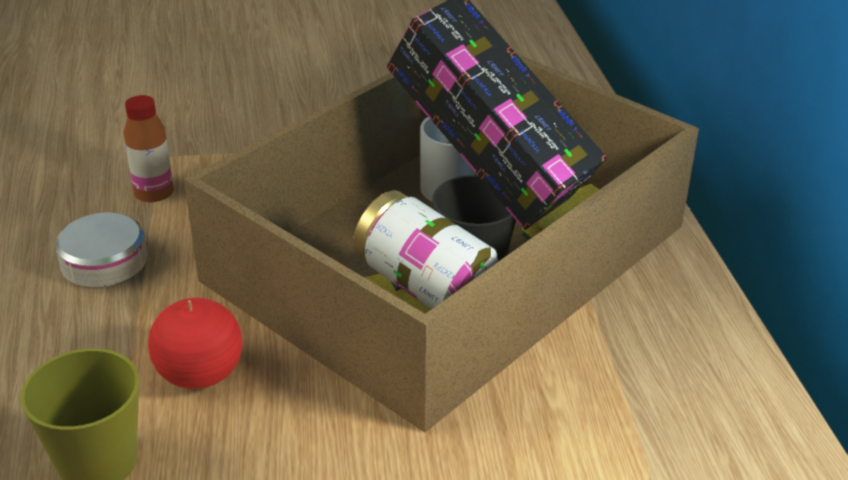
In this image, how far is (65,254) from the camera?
3.660 ft

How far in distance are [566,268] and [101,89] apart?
689 millimetres

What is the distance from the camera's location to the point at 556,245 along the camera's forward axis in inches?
40.07

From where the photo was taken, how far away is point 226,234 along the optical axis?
1.058 metres

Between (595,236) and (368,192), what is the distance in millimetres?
292

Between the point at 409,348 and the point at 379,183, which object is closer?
the point at 409,348

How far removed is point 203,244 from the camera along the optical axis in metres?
1.097

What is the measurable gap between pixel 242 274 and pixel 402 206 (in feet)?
0.551

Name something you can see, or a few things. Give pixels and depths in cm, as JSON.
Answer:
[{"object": "jar", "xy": [419, 248], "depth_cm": 99.6}, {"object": "cup", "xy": [84, 401], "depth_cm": 95.2}]

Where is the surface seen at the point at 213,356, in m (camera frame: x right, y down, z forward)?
(-0.177, 0.098, 0.978)

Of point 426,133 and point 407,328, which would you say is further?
point 426,133

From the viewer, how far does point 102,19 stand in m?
1.594

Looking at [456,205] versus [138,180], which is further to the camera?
[138,180]

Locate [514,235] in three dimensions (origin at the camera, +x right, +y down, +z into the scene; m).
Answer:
(0.093, -0.005, 1.197)

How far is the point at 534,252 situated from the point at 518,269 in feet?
0.073

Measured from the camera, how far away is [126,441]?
35.78 inches

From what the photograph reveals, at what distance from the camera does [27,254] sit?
117.2 cm

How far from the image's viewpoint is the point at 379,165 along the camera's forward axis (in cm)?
126.8
